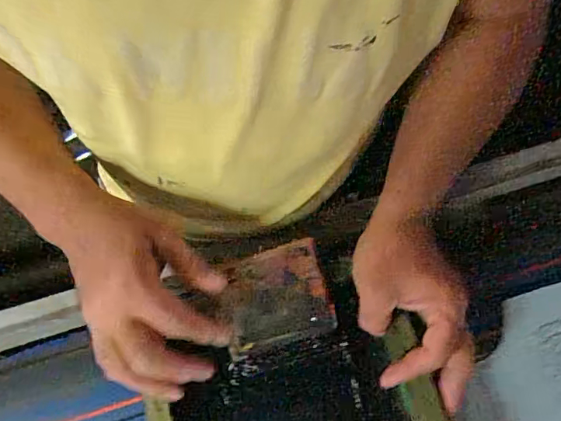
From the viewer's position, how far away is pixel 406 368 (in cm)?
38.1

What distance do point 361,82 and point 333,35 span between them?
2.14 inches

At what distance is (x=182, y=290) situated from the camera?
36.7 cm

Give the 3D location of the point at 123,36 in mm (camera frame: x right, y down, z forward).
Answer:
(-99, -109, 302)

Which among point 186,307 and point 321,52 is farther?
point 186,307

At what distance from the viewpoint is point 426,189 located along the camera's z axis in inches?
16.78

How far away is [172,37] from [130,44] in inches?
1.10

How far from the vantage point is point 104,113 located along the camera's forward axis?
35.7cm

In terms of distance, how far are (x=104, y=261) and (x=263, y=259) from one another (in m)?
0.130

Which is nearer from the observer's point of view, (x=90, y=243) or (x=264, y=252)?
(x=90, y=243)

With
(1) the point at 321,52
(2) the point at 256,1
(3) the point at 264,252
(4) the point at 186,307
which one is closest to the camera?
(2) the point at 256,1

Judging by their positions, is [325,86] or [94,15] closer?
[94,15]

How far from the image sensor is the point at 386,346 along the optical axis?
429mm

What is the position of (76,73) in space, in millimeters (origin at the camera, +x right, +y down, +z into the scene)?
(-138, -93, 325)

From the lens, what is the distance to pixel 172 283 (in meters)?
0.364

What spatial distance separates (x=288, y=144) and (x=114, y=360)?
214 mm

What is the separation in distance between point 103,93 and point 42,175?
12.7cm

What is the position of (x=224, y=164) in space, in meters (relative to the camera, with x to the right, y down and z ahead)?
(-0.047, -0.038, 0.398)

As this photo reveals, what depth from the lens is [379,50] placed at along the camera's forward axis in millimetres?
334

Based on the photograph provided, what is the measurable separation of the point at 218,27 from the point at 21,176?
0.238 m

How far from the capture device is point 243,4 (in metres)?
0.287

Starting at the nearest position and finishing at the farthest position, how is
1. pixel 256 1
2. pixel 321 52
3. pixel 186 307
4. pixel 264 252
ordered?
pixel 256 1 → pixel 321 52 → pixel 186 307 → pixel 264 252

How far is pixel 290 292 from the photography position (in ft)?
1.394
